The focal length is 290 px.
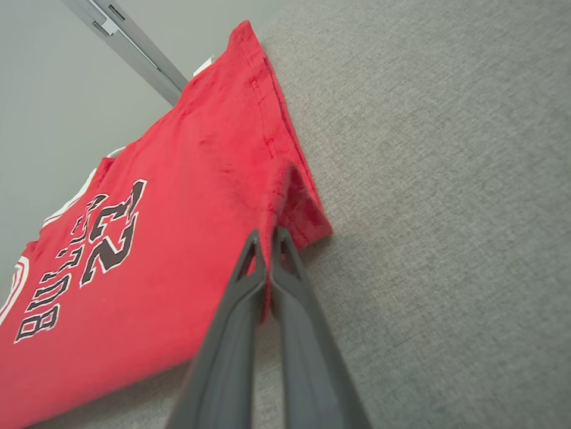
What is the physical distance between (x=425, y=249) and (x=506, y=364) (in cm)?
4.1

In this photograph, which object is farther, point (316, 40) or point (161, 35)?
point (161, 35)

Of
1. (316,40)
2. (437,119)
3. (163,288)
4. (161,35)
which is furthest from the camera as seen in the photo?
(161,35)

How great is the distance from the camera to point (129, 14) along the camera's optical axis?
0.540 metres

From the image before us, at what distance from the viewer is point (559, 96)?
113mm

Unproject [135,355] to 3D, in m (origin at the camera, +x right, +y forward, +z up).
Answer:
(-0.074, 0.141, -0.070)

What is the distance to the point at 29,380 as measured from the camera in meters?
0.177

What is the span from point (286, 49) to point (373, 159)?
16.5 centimetres

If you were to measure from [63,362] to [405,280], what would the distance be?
0.199 metres

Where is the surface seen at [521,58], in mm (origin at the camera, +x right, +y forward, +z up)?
(100, 129, 66)

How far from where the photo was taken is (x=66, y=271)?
0.776 feet

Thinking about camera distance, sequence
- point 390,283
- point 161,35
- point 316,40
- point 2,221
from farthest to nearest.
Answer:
1. point 2,221
2. point 161,35
3. point 316,40
4. point 390,283

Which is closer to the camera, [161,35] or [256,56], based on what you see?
[256,56]

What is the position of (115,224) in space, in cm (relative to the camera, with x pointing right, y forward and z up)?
(-13.8, 22.9, -0.8)

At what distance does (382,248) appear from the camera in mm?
120

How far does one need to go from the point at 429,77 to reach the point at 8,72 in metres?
0.760

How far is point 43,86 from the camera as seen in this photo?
1.834 ft

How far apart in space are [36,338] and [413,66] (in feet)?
1.003

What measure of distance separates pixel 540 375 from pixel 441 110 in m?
0.104

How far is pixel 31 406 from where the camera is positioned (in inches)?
6.40

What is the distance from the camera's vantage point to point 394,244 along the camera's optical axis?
118 mm

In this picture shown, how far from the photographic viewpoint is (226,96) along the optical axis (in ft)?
0.772

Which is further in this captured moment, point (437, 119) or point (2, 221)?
point (2, 221)
